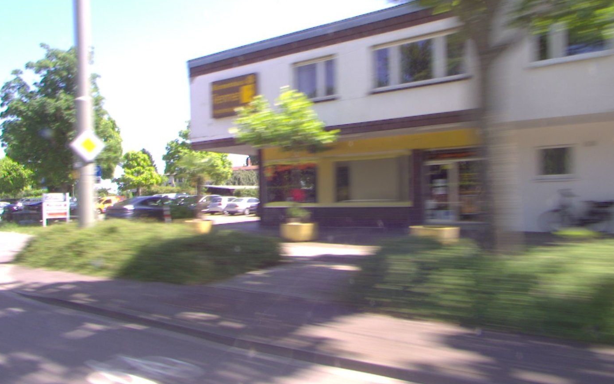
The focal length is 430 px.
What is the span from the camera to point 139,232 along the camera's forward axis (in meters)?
9.72

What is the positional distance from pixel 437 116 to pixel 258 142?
537 centimetres

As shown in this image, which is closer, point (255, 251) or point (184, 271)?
point (184, 271)

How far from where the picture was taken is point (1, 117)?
77.5 ft

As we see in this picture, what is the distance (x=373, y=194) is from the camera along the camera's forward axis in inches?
784

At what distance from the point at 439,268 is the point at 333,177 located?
11941mm

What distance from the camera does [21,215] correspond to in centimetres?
2526

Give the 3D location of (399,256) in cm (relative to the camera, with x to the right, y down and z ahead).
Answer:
(123, 83, 572)

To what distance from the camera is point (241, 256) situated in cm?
834

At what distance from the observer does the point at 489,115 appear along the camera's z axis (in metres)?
5.91

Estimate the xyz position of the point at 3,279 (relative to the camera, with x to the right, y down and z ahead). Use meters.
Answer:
(-6.25, 1.74, 9.05)

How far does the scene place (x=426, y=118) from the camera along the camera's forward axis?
42.6ft

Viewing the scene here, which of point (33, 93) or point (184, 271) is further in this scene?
point (33, 93)

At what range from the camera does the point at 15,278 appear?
9.10 metres

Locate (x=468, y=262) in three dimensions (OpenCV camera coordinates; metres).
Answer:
(2.03, 0.84, 5.39)

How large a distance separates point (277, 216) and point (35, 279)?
10775mm

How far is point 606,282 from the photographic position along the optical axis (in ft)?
14.5

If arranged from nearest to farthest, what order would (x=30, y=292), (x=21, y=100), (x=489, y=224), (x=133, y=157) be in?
(x=489, y=224)
(x=30, y=292)
(x=21, y=100)
(x=133, y=157)

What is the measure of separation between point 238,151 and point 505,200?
14.8 metres

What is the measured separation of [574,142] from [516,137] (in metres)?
1.56

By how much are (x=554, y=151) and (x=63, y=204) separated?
2322 centimetres

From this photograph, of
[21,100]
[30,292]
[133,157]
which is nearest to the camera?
[30,292]

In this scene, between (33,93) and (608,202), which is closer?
(608,202)
